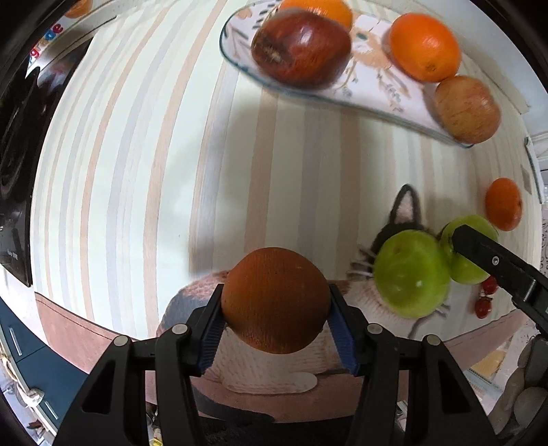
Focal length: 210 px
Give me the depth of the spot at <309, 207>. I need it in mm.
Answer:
142mm
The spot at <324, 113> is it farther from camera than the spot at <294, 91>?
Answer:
Yes
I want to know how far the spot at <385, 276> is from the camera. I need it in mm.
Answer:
112mm
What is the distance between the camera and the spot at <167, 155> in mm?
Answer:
136mm
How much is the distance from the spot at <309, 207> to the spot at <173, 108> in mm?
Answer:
137mm
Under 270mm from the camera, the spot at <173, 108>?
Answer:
Yes
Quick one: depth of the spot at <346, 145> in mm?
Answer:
143mm
